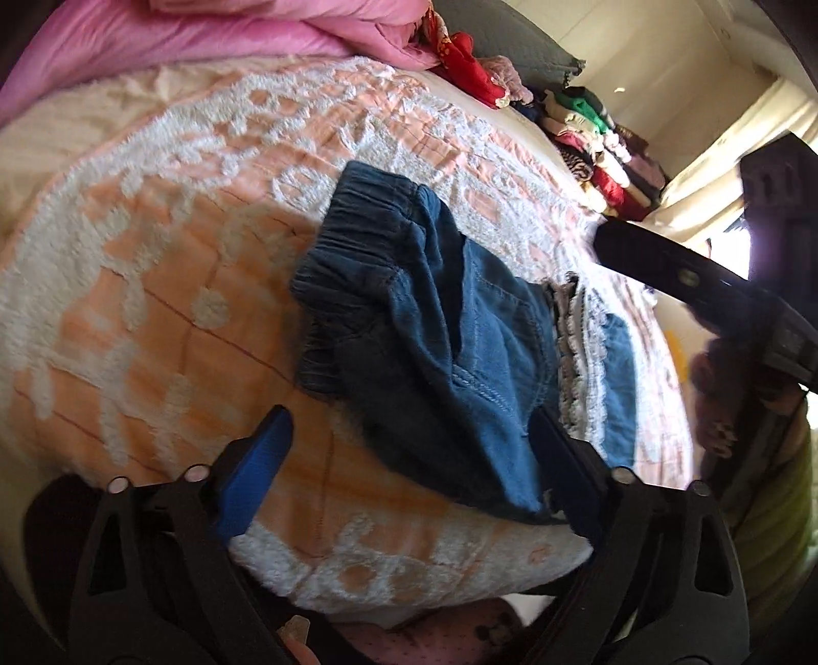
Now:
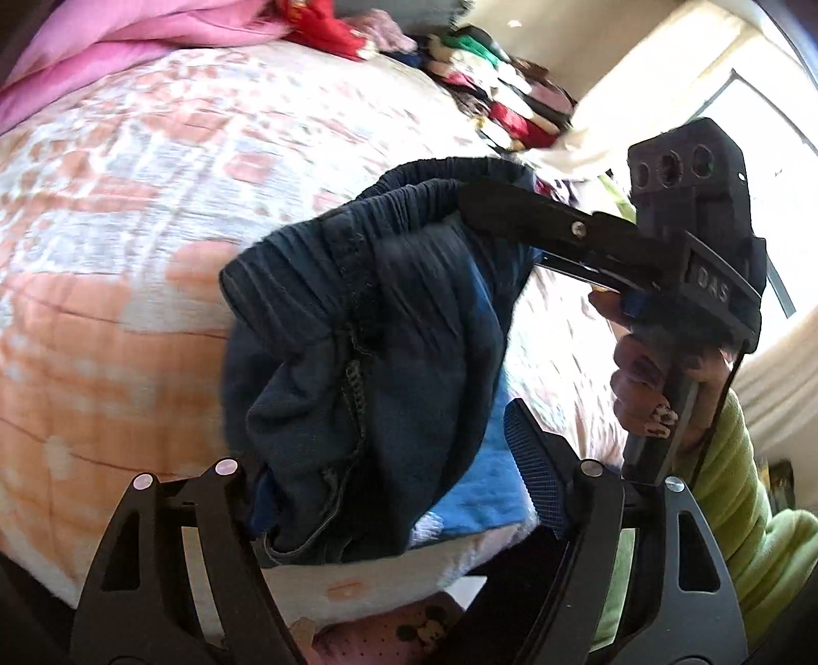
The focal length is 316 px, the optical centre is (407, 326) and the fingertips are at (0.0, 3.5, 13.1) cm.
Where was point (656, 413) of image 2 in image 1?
[723, 434]
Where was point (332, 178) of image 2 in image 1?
[533, 233]
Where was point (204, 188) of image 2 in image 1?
[460, 212]
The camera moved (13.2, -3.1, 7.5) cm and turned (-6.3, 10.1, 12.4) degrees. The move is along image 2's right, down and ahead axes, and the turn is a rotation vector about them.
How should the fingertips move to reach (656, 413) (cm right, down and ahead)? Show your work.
Same point in image 1: (723, 434)
Lens distortion: large, but it has little effect on this depth
With the camera's turn undone = (723, 434) rotated by (6.3, -10.1, -12.4) degrees = (633, 331)
Disparity in y = 331 - 413 = -82 px
Pixels from centre = 331 - 326 = 5 px
Depth = (focal length * move down - pixels from centre * move ahead) / disparity = (316 * (-3.1) - 5 * 7.5) / (-82) = (-979.6 - 37.5) / (-82) = -1017.1 / (-82) = 12.4 cm
Right of the camera: about 13.2 cm
Down from the camera: about 4.6 cm
Offset = (right, down, depth) - fingertips = (13.2, 4.6, 12.4) - (0.0, 3.5, 13.1) = (13.2, 1.1, -0.7) cm
Between the fingers? no
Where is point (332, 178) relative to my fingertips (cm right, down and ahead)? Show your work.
Same point in image 1: (533, 233)
Lens distortion: too large to triangulate
Depth by eye: about 27.8 cm
Right of the camera: about -7.4 cm
Down from the camera: about -14.4 cm
Offset = (right, down, depth) - fingertips = (-7.4, -14.4, 27.8) - (0.0, 3.5, 13.1) = (-7.4, -17.9, 14.7) cm
Between the fingers? no
